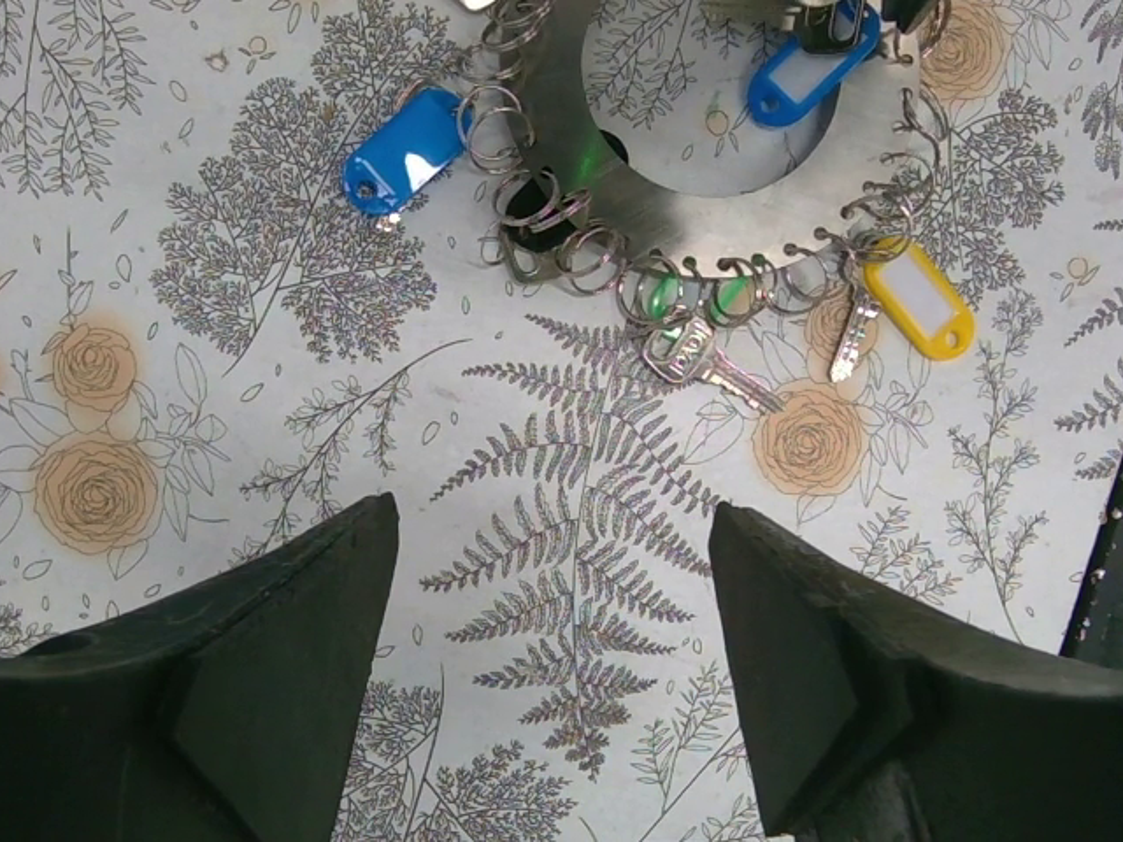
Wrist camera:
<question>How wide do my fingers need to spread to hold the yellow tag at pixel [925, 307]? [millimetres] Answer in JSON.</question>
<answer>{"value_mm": 24}</answer>
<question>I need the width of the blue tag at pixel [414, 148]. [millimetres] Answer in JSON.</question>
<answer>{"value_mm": 22}</answer>
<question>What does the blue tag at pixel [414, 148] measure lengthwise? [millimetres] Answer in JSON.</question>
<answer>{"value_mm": 47}</answer>
